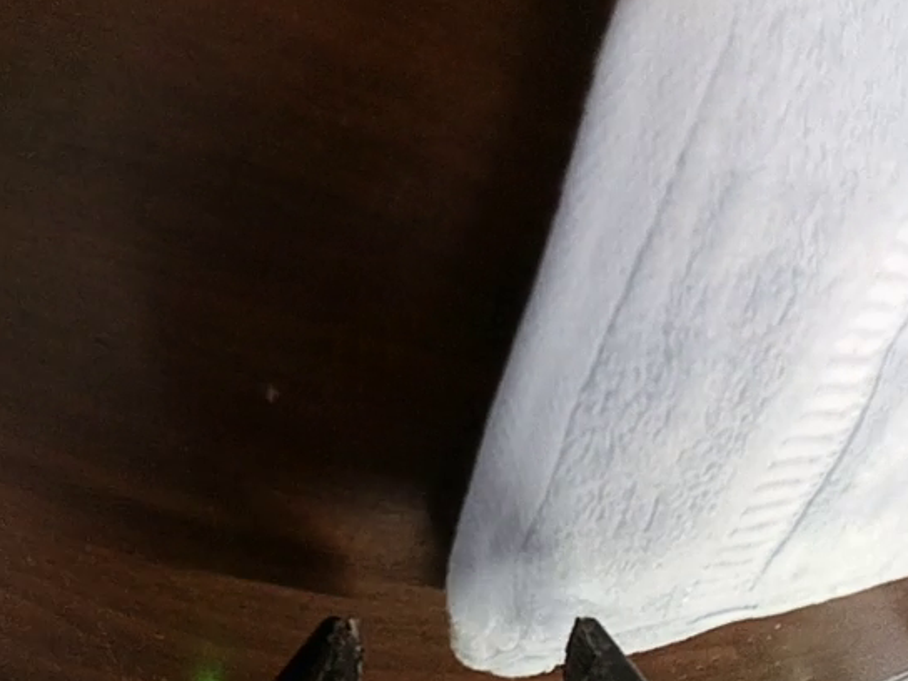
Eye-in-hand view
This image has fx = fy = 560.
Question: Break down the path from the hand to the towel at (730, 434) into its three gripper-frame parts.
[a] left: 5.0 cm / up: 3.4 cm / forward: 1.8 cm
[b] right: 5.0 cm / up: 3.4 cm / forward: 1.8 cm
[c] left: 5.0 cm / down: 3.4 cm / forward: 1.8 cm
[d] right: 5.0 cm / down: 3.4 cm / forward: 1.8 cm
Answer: b

